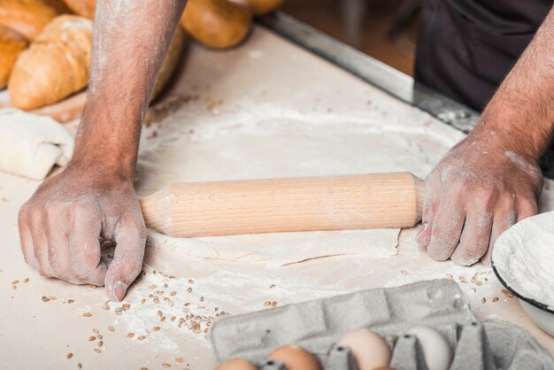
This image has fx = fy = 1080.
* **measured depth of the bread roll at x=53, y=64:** 1.165 metres
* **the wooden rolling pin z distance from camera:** 0.967 metres
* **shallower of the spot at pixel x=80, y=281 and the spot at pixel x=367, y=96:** The spot at pixel x=80, y=281
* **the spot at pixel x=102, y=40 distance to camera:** 1.042 metres
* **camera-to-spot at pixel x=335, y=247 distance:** 0.958 metres
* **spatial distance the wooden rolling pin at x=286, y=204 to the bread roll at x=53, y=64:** 0.351 metres
